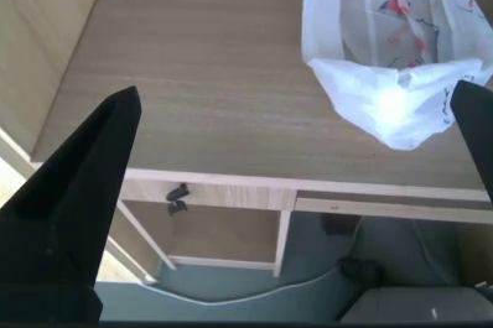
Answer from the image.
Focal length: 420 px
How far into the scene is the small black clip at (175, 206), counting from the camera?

541 mm

